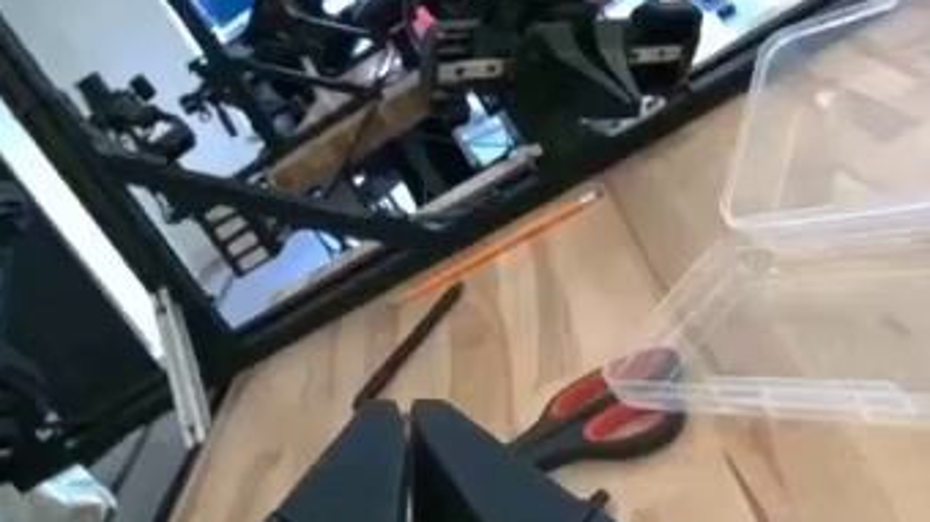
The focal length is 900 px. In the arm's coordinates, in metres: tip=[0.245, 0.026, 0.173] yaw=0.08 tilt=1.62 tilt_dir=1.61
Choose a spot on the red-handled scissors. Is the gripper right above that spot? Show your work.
Red-handled scissors: pixel (589, 427)
Spot straight below the gripper: below the picture
Error right in the picture ≈ 0.012 m
Error up in the picture ≈ 0.300 m
Picture right, in the arm's axes = (cos(yaw), sin(yaw)) = (cos(0.08), sin(0.08)) = (0.997, 0.080)
Picture up, in the arm's axes = (-sin(yaw), cos(yaw)) = (-0.080, 0.997)
Move = error right × picture right + error up × picture up = 0.012 × (0.997, 0.080) + 0.300 × (-0.080, 0.997) = (-0.012, 0.300) m
New position = tip + move = (0.245, 0.026) + (-0.012, 0.300) = (0.233, 0.326) m
Length of the move = √((-0.012)² + 0.300²) = 0.300 m
Lined up (within 0.02 m)? 0.300 ≥ 0.02, so no
